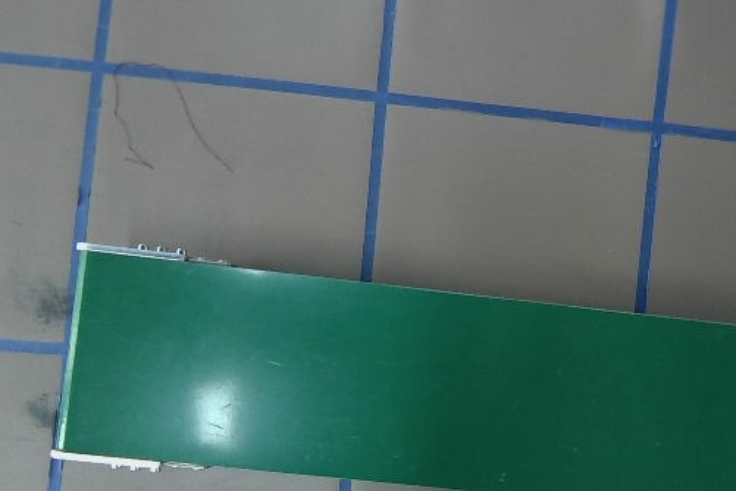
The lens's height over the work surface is 23 inches.
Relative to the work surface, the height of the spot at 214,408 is 3 inches.
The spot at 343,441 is 3 inches above the work surface.
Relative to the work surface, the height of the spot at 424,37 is 0 inches.
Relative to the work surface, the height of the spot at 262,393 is 3 inches.
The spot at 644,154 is 0 inches above the work surface.
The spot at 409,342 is 3 inches above the work surface.
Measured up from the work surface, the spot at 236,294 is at 3 inches.
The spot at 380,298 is 3 inches above the work surface.
